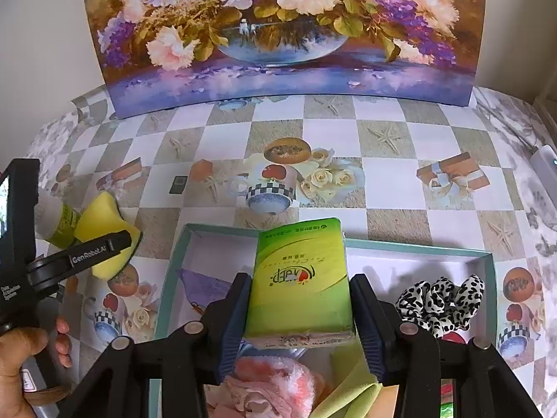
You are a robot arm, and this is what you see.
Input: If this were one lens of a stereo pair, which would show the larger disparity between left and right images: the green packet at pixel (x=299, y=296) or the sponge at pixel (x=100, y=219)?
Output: the green packet
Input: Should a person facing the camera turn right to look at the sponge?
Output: yes
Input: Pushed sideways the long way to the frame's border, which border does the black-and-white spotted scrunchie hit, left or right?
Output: left
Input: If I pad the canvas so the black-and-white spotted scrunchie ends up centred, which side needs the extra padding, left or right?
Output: right
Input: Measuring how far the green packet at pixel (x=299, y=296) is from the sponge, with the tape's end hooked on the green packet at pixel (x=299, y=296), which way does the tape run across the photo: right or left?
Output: left
